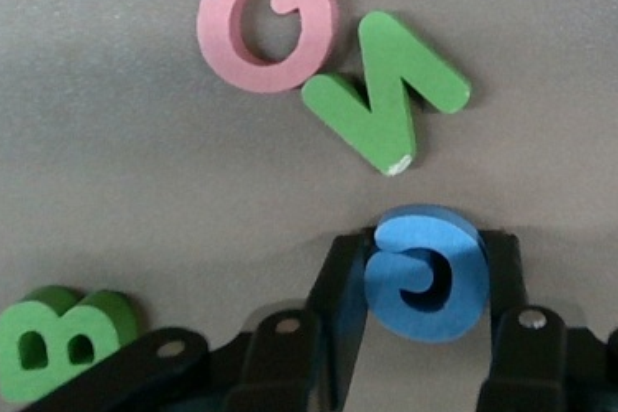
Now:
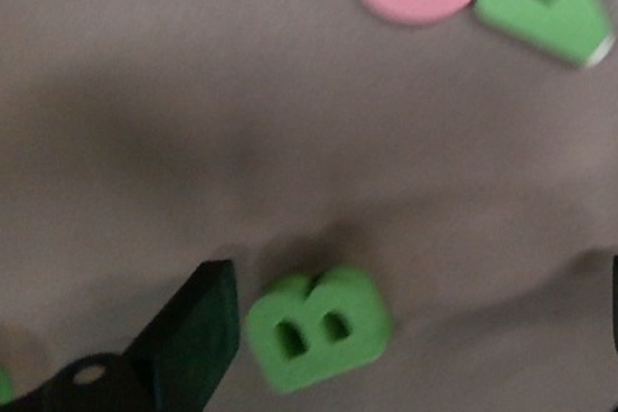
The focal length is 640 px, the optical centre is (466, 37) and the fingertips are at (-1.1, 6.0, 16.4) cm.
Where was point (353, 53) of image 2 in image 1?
[182, 98]
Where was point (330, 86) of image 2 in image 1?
[152, 121]
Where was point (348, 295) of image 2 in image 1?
[105, 322]
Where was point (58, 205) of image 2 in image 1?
out of view
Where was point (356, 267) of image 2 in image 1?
[123, 297]
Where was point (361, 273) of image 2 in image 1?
[125, 303]
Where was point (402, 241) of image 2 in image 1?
[176, 283]
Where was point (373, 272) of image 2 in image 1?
[138, 306]
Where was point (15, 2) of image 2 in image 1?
out of view
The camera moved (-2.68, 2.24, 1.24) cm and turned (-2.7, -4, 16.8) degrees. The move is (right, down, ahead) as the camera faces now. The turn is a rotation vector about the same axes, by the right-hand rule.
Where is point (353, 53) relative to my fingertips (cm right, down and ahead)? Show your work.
Match in image 1: (182, 98)
Lens distortion: small
With the camera's turn undone = (182, 98) rotated by (2.7, 4, -16.8) degrees = (259, 137)
Disparity in x = 259 − 353 = -94 px
Pixels from centre = 259 − 466 = -207 px
Depth = (focal length × move right − pixels from centre × move ahead) / disparity = (640 × (-2.68) − (-207) × 1.24) / (-94) = (-1715.2 − (-256.68)) / (-94) = -1458.52 / (-94) = 15.5 cm
Right of the camera = (x − centre x) × depth / focal length = (353 − 466) × 15.5 / 640 = -2.7 cm
Down from the camera = (y − centre y) × depth / focal length = (53 − 37) × 15.5 / 640 = 0.4 cm
Offset = (right, down, depth) − fingertips = (-2.7, 0.4, 15.5) − (-1.1, 6.0, 16.4) = (-1.6, -5.6, -0.9) cm
Between the fingers? no
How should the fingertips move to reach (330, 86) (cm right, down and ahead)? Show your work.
Match in image 1: (152, 121)
Lens distortion: small
With the camera's turn undone = (152, 121) rotated by (2.7, 4, -16.8) degrees = (239, 166)
Disparity in x = 239 − 330 = -91 px
Pixels from centre = 239 − 466 = -227 px
Depth = (focal length × move right − pixels from centre × move ahead) / disparity = (640 × (-2.68) − (-227) × 1.24) / (-91) = (-1715.2 − (-281.48)) / (-91) = -1433.72 / (-91) = 15.8 cm
Right of the camera = (x − centre x) × depth / focal length = (330 − 466) × 15.8 / 640 = -3.4 cm
Down from the camera = (y − centre y) × depth / focal length = (86 − 37) × 15.8 / 640 = 1.2 cm
Offset = (right, down, depth) − fingertips = (-3.4, 1.2, 15.8) − (-1.1, 6.0, 16.4) = (-2.3, -4.8, -0.6) cm
Between the fingers? no
